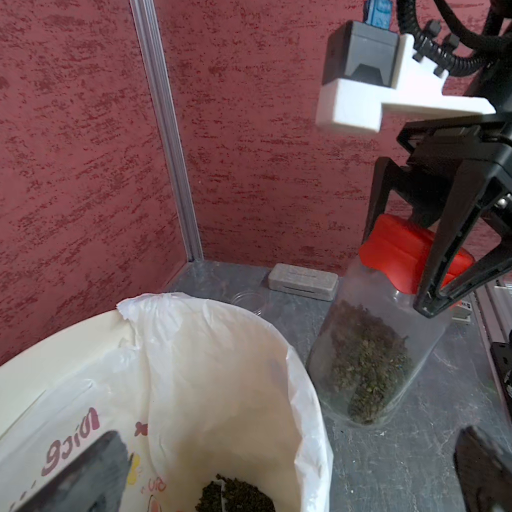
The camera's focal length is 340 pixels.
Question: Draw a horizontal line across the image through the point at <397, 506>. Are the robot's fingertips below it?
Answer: No.

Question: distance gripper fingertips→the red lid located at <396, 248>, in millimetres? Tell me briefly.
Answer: 135 mm.

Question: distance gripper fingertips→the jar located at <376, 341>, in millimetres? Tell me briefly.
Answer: 127 mm.

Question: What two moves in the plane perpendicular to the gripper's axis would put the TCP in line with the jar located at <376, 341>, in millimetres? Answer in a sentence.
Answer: It's 53 mm right and 52 mm down.

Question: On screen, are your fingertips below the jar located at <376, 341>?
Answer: Yes.

